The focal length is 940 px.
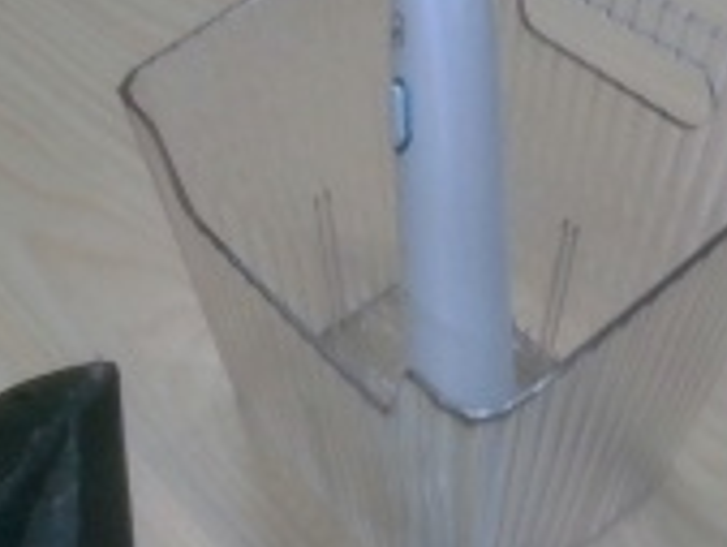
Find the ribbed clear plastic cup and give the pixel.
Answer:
(518,415)

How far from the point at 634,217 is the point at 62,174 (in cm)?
20.3

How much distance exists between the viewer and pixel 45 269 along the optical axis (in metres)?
0.300

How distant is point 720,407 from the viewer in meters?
0.255

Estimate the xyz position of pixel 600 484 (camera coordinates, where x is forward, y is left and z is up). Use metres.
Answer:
(0.193, -0.050, -0.045)

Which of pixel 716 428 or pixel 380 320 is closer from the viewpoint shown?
pixel 716 428

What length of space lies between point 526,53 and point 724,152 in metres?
0.054

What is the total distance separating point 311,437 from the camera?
0.211m

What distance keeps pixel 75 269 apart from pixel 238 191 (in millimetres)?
99

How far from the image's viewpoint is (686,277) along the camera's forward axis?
14.5 centimetres

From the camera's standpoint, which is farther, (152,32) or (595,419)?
(152,32)

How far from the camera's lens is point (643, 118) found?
0.197 m

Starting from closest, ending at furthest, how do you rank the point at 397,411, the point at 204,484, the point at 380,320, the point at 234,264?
the point at 397,411, the point at 234,264, the point at 204,484, the point at 380,320

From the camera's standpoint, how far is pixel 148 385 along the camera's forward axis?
0.882ft

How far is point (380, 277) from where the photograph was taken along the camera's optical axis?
0.897ft

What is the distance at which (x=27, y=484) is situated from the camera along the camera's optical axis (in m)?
0.075

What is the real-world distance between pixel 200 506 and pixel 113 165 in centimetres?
13.8

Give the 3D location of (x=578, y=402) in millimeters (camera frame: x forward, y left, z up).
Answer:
(148, -35, -21)
